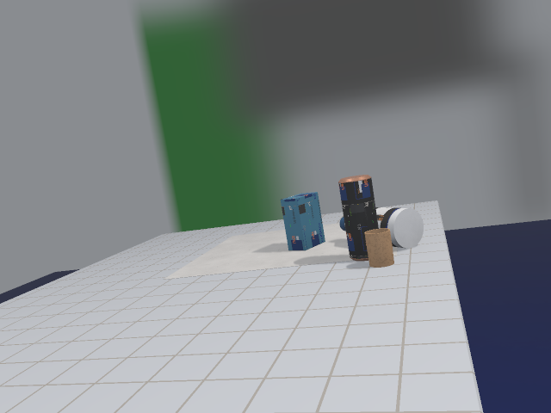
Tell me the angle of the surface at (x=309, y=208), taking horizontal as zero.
About 90°.

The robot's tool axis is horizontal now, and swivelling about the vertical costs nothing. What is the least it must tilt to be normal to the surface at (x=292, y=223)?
About 0°.

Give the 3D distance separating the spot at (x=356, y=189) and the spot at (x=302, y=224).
About 19 centimeters.

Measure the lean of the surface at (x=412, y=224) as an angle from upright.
About 0°.

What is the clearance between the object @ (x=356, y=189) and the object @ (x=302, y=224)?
About 13 centimeters.

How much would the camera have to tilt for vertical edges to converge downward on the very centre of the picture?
About 84°.

